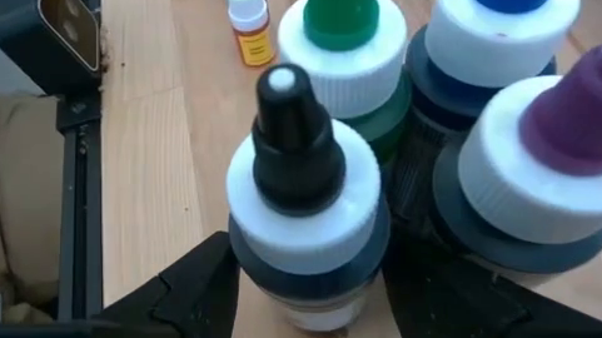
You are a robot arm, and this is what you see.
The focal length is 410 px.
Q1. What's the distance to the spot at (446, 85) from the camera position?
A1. Estimated at 95 mm.

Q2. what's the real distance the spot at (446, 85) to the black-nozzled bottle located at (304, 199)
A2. 49 mm

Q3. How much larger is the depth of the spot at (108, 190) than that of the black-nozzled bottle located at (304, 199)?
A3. Estimated 117 mm.

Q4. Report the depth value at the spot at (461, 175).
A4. Roughly 80 mm.

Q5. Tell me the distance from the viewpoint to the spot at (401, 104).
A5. 94 mm, roughly.

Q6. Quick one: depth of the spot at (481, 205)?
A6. Close to 75 mm.

